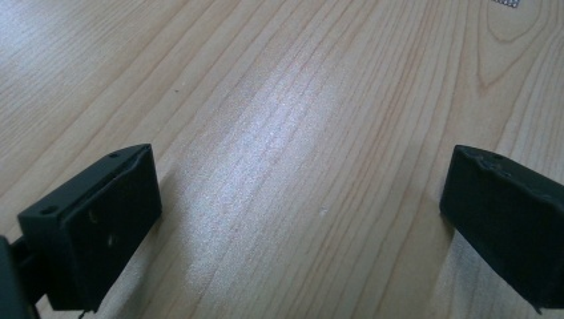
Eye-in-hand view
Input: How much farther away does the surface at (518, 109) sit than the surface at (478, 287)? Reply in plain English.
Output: My estimate is 25 mm.
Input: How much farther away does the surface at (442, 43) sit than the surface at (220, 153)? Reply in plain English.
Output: My estimate is 22 mm.
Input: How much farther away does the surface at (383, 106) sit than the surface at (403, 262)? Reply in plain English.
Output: My estimate is 22 mm.
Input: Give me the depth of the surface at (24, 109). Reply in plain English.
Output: It's 109 mm away.
